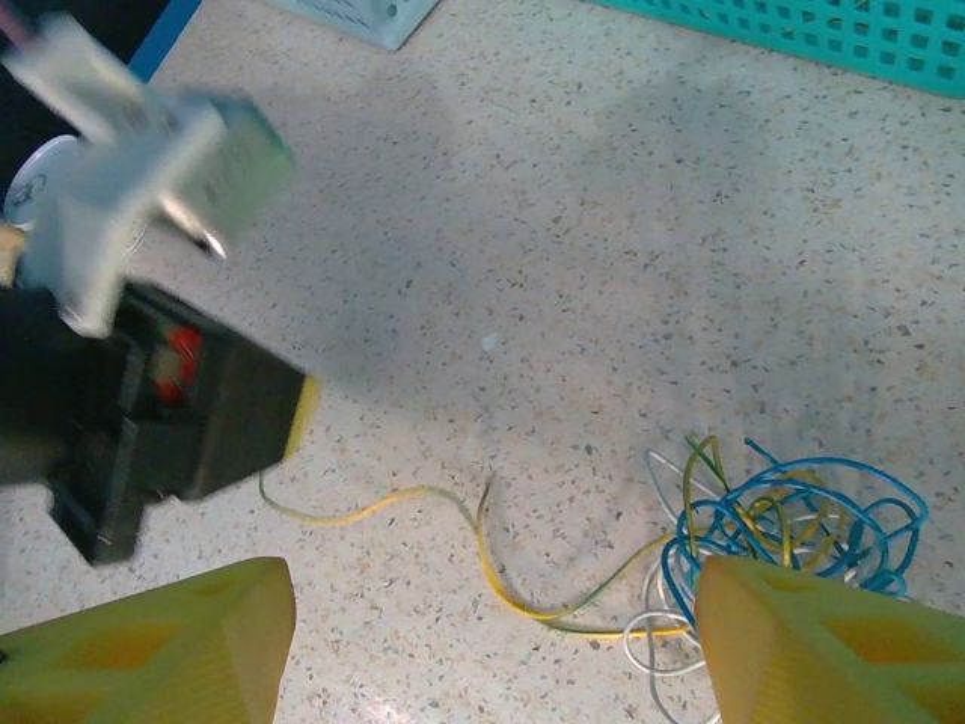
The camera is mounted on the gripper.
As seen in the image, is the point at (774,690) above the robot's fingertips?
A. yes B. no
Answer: B. no
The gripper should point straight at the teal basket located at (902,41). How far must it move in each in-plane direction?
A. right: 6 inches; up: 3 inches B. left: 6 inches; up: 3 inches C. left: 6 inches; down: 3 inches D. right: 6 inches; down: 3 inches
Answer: A. right: 6 inches; up: 3 inches
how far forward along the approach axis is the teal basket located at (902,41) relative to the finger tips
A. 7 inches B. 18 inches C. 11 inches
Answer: A. 7 inches
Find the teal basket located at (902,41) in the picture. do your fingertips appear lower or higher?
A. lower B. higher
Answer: A. lower
